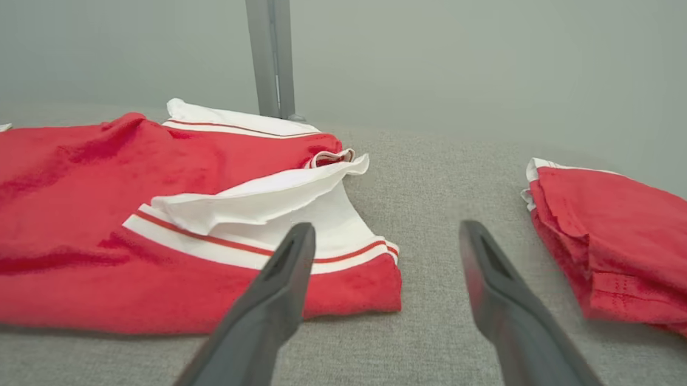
The spot at pixel (501, 282) has a depth from the camera of 80mm.
From the viewpoint of this photo, the spot at pixel (674, 220) is 225mm away.
The distance from the camera to the spot at pixel (298, 72) is 642mm.
